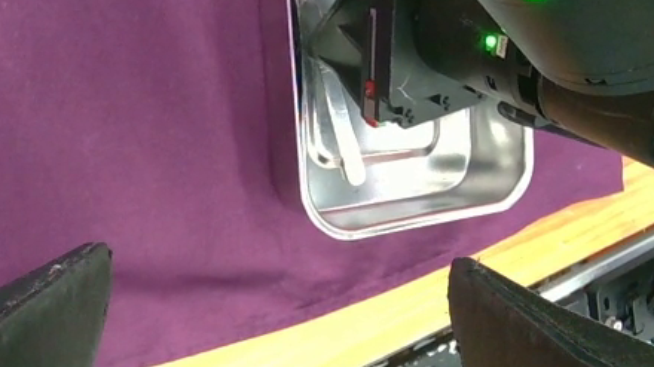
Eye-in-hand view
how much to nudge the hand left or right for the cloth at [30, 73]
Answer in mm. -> Left: 113 mm.
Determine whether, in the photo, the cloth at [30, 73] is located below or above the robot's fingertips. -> Above.
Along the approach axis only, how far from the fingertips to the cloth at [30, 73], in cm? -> Approximately 12 cm.
